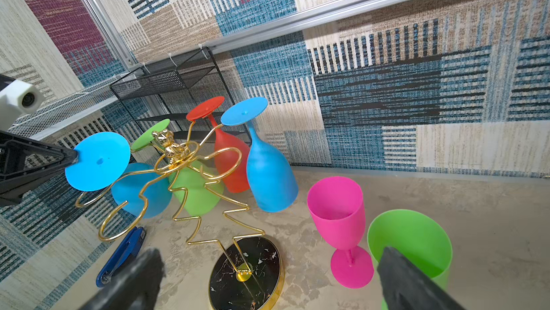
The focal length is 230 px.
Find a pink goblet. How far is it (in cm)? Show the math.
Location: (335, 196)
Opposite edges: (331, 176), (348, 287)
Size in pixels = √((348 - 331)² + (287 - 176)²) = 112 px
Real size ≈ 18.7 cm
Depth = focal length × real size / size in pixels = 230 × 18.7 / 112 = 38.4 cm
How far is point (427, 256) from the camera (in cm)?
28.5
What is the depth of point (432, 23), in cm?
40.0
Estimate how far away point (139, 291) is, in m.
0.079
